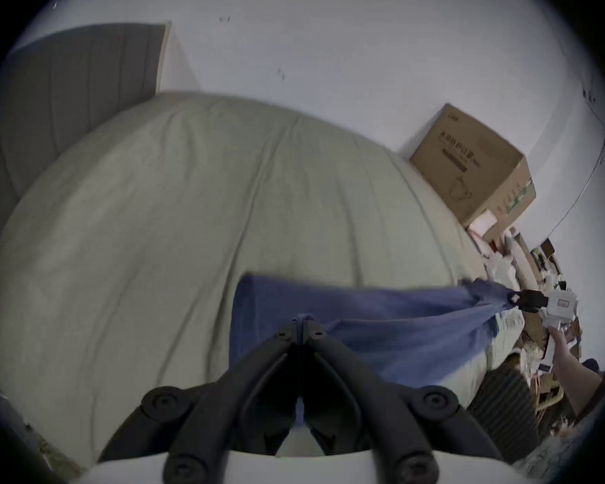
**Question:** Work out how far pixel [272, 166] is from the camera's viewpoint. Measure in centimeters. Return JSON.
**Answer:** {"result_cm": 36.7}

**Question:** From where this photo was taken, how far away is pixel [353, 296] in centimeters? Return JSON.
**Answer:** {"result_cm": 24.0}

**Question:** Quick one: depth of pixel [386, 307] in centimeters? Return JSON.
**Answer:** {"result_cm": 24.7}

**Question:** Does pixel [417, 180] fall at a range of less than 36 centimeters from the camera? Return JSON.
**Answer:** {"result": false}

